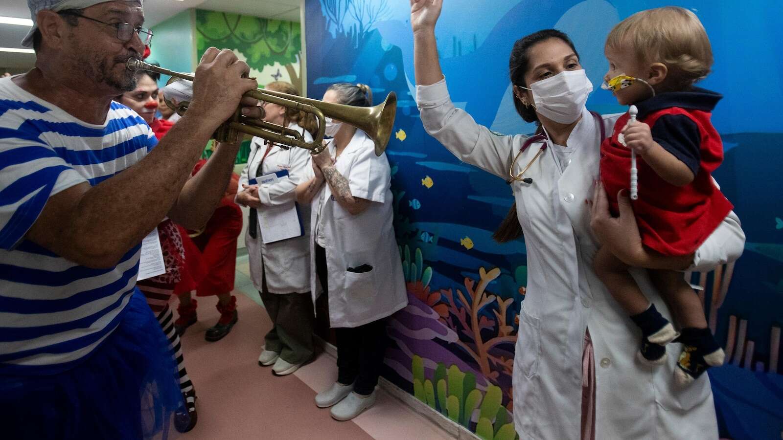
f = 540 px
The real-world width of the blue clipboard at pixel (295,204) is close to 0.21 m.
The longest measurement of the female doctor wearing mask at pixel (353,254) is around 1.38 m.
The nearer to the camera, of the female doctor wearing mask at pixel (353,254) and the white face mask at pixel (562,96), is the white face mask.
From the image, the width of the white face mask at pixel (562,96) is estimated at 0.15 m.
The longest side of the blue clipboard at pixel (295,204) is approximately 0.34 m.
